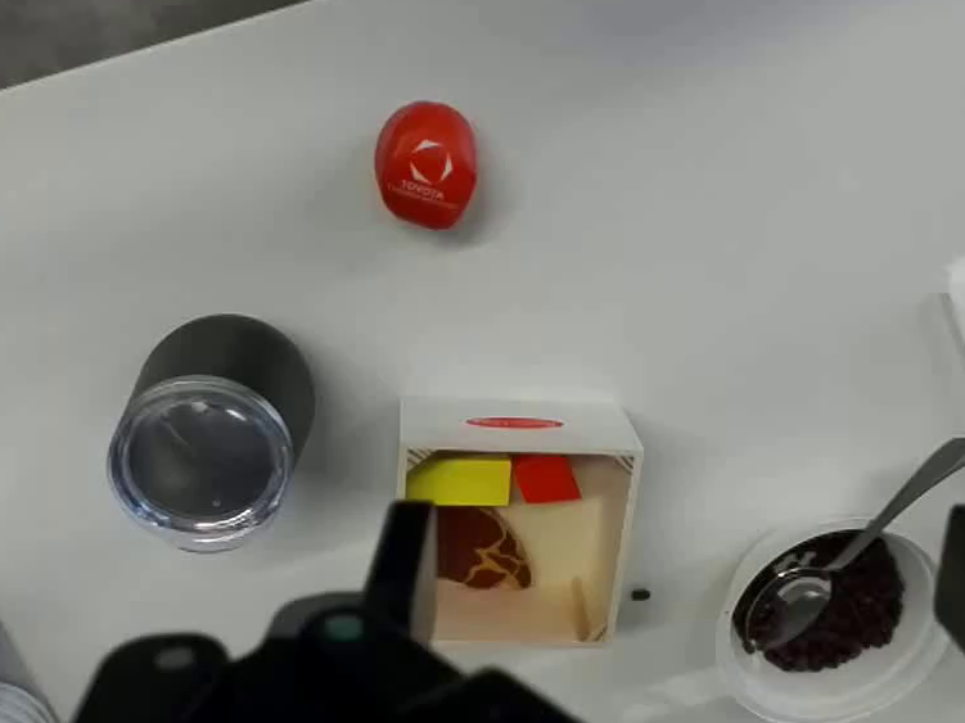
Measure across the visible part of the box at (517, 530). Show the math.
Actual span ≈ 14.7 cm
Edges: (514, 642), (521, 401)
Apparent span = sqrt((521 - 514)^2 + (642 - 401)^2) = 241 px
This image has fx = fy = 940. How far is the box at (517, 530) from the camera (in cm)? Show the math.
Depth = focal length * actual span / apparent span = 940 * 14.7 / 241 = 57.3 cm
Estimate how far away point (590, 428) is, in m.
0.528
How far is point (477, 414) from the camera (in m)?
0.541
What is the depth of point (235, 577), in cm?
58.1
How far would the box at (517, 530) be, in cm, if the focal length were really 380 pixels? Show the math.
Depth = focal length * actual span / apparent span = 380 * 14.7 / 241 = 23.2 cm
